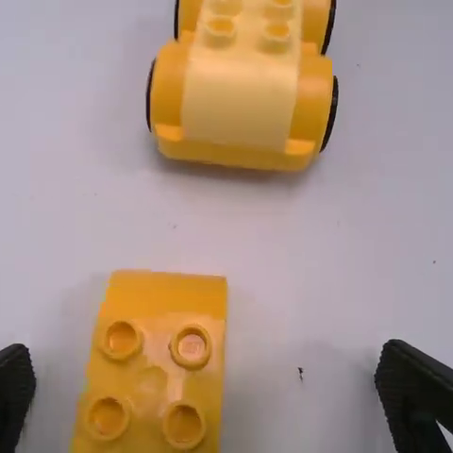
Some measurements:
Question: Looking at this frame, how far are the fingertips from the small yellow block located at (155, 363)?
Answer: 19 millimetres.

